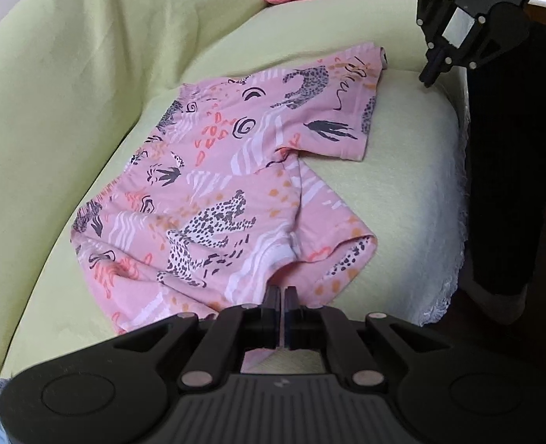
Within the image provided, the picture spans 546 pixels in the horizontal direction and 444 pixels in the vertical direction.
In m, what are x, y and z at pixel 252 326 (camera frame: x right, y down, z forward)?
(-0.008, 0.038, 0.101)

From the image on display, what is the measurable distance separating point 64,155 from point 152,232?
435 millimetres

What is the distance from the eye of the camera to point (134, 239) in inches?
11.44

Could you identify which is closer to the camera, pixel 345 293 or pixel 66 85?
pixel 345 293

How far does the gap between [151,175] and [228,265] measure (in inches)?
8.37

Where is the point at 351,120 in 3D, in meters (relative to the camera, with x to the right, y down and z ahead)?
(0.072, -0.095, 0.252)

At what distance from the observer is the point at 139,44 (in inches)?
21.30

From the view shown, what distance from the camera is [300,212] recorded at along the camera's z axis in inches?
8.67

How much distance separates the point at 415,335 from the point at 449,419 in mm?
39

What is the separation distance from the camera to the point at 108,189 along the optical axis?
40.5 centimetres

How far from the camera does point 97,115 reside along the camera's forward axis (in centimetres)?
54.1

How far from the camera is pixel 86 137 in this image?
533mm

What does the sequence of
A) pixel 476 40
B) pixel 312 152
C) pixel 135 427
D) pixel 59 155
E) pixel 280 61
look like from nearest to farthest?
1. pixel 135 427
2. pixel 476 40
3. pixel 312 152
4. pixel 280 61
5. pixel 59 155

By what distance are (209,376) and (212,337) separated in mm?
19

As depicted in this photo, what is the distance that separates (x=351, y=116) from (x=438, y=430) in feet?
0.857

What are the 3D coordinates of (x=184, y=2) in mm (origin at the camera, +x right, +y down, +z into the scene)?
(-227, -554, 552)

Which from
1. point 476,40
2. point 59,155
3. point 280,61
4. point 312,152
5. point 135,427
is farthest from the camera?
point 59,155

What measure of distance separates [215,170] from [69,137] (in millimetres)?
464

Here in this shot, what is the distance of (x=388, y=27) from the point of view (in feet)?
1.138

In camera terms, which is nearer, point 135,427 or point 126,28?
point 135,427

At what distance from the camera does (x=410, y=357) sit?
0.209 ft

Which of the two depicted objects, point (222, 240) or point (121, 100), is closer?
point (222, 240)

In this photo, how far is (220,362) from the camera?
67 mm
